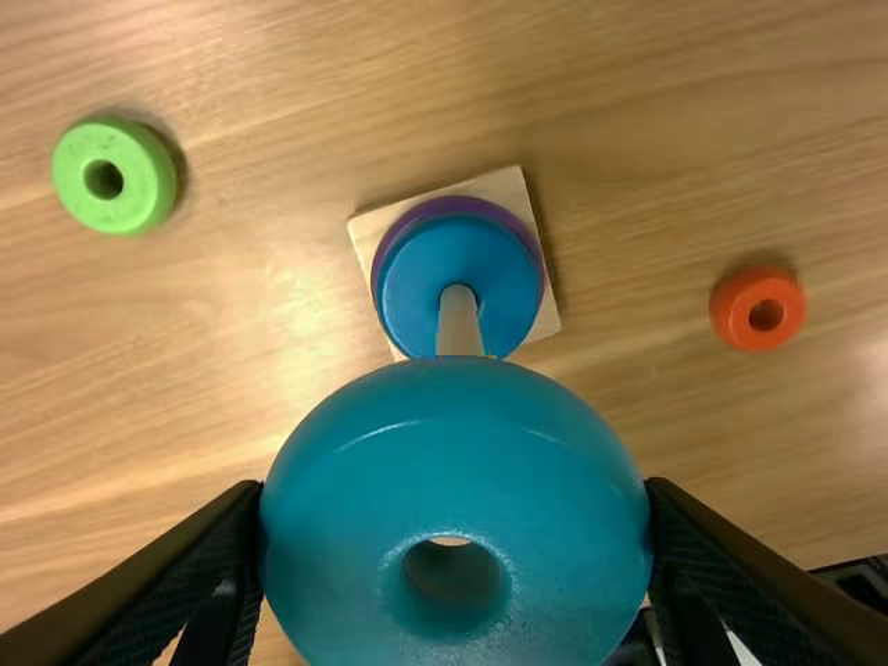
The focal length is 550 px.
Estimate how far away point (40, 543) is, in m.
0.328
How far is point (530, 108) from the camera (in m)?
0.251
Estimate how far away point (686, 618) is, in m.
0.069
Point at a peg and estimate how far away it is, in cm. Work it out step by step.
Position in the image: (458, 323)
Opposite edges: (439, 319), (476, 319)
Size in the image = 476 - 439 = 37 px
True size ~ 1.2 cm
Depth = focal length * true size / size in the image = 550 * 1.2 / 37 = 17.8 cm
